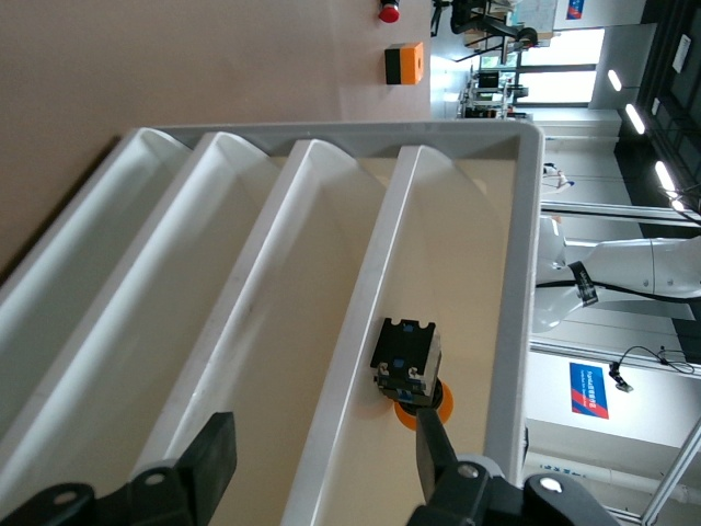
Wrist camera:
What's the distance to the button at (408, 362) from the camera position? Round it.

9 inches

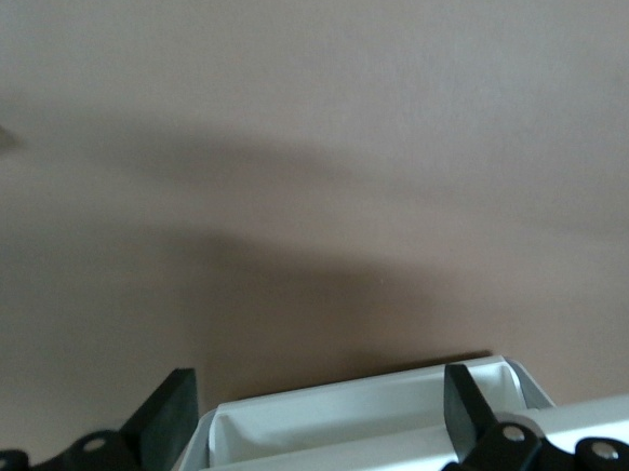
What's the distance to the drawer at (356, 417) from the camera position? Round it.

14 inches

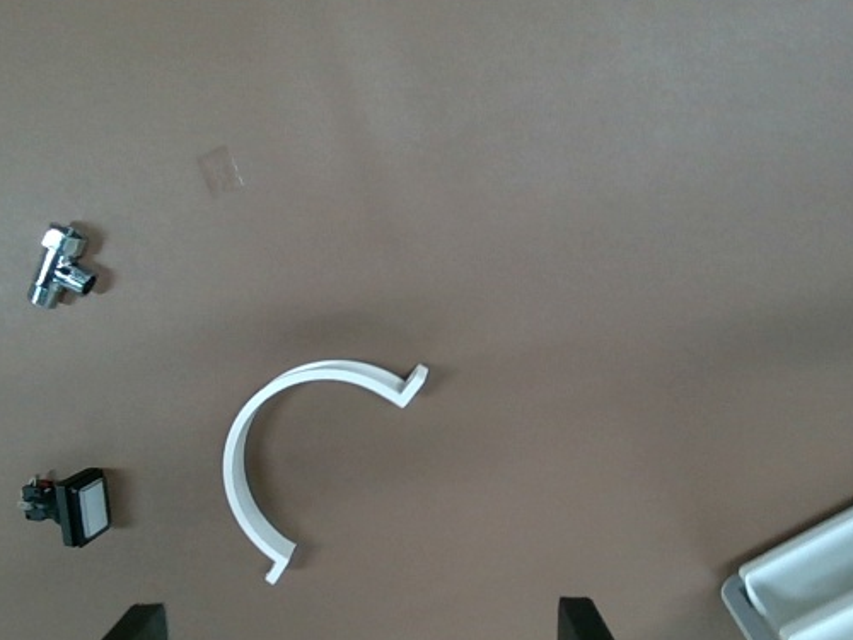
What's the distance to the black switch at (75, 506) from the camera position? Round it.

19 inches

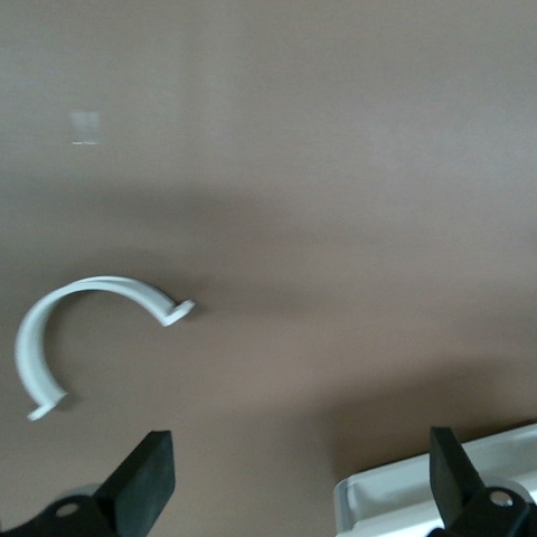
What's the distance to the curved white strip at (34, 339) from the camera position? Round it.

17 inches

